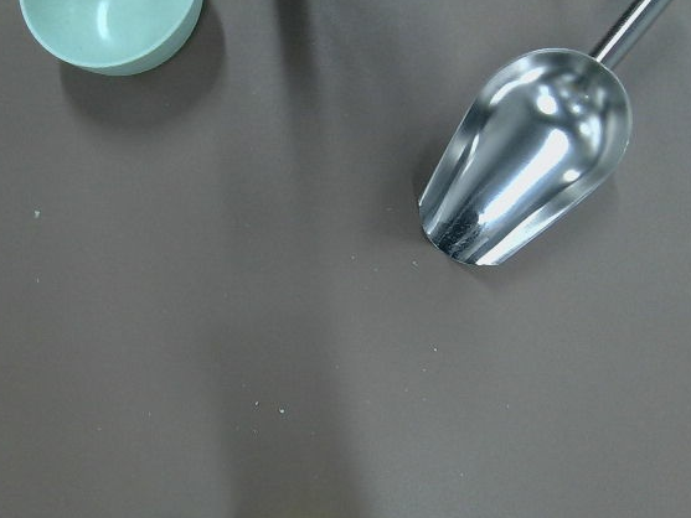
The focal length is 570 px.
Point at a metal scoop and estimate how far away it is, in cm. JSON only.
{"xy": [543, 133], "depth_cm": 37.9}
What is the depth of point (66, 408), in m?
0.440
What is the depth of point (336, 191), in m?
0.421
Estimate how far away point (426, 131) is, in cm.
41.4
